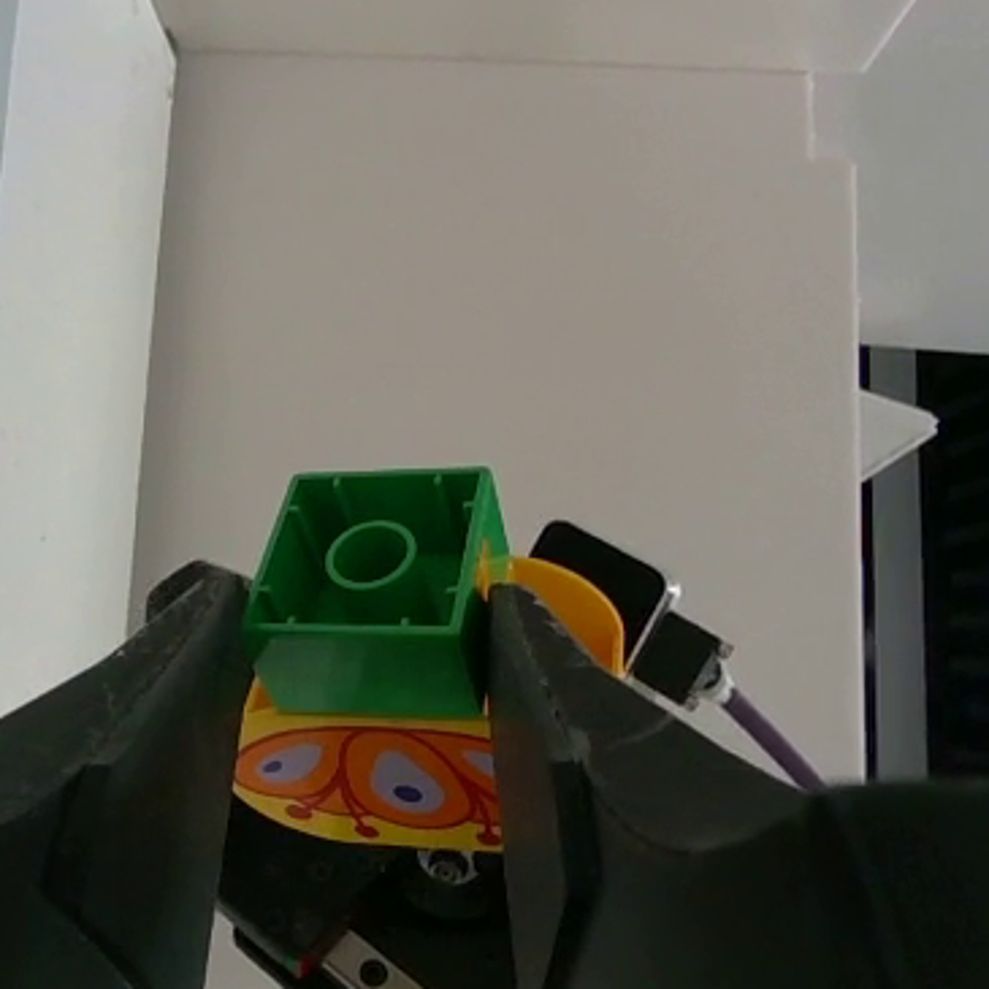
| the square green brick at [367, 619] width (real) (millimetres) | 31 |
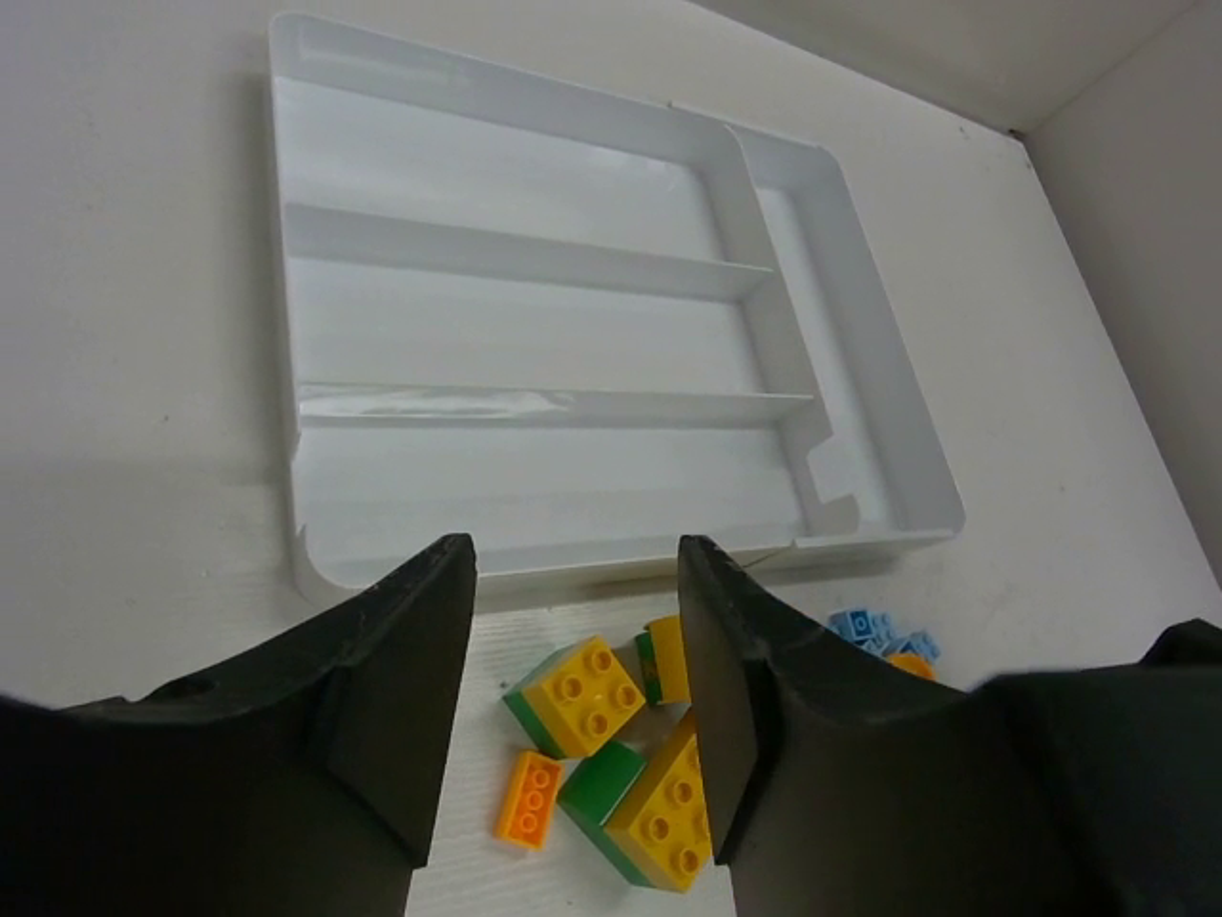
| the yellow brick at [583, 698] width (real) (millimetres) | 35 |
